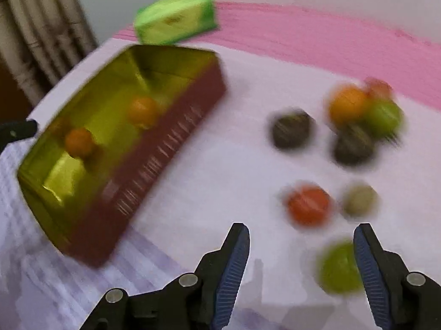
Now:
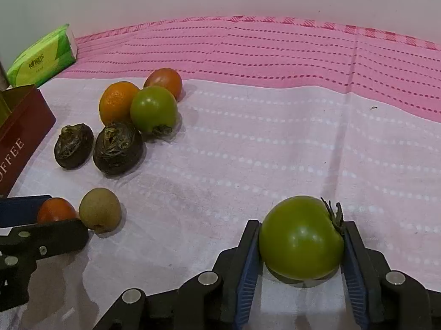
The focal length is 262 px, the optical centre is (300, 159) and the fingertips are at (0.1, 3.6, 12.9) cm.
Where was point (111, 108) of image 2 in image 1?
[350, 110]
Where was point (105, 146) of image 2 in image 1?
[359, 147]
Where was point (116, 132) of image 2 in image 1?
[365, 135]
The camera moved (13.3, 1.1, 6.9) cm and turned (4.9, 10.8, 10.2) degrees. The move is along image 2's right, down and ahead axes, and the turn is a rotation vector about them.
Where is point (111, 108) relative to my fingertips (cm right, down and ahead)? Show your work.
In image 1: (350, 110)
Lens distortion: too large to triangulate
Estimated depth ≈ 15.2 cm
Right of the camera ≈ -13.8 cm
Down from the camera ≈ -3.7 cm
Offset = (right, down, depth) - fingertips = (-13.8, -3.7, 15.2) - (0.1, 3.6, 12.9) = (-13.9, -7.3, 2.3) cm
Would closing now pinch that exact spot? no
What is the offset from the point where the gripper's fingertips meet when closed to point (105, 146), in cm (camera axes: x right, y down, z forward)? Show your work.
In image 1: (359, 147)
Lens distortion: too large to triangulate
Estimated depth ≈ 13.5 cm
Right of the camera ≈ -12.7 cm
Down from the camera ≈ -0.9 cm
Offset = (right, down, depth) - fingertips = (-12.7, -0.9, 13.5) - (0.1, 3.6, 12.9) = (-12.8, -4.5, 0.6) cm
Would closing now pinch that exact spot? no
